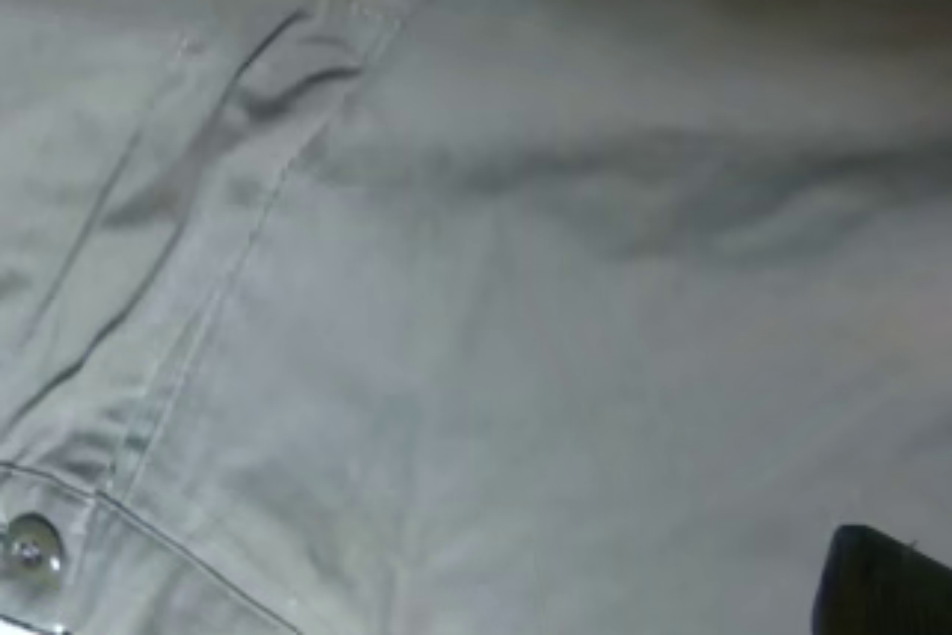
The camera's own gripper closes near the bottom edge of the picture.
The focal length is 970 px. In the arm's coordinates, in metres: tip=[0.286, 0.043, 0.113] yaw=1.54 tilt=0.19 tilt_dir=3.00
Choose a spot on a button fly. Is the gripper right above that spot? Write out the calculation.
Button fly: at (16, 532)
Where the gripper would land: (326, 285)
Error right in the picture ≈ -0.075 m
Error up in the picture ≈ -0.063 m
Picture right, in the arm's axes = (cos(yaw), sin(yaw)) = (cos(1.54), sin(1.54)) = (0.031, 1.000)
Picture up, in the arm's axes = (-sin(yaw), cos(yaw)) = (-1.000, 0.031)
Move = error right × picture right + error up × picture up = -0.075 × (0.031, 1.000) + (-0.063) × (-1.000, 0.031) = (0.061, -0.077) m
Goal = tip + move = (0.286, 0.043) + (0.061, -0.077) = (0.347, -0.034) m
Length of the move = √(0.061² + (-0.077)²) = 0.098 m
Lined up (within 0.02 m)? 0.098 ≥ 0.02, so no
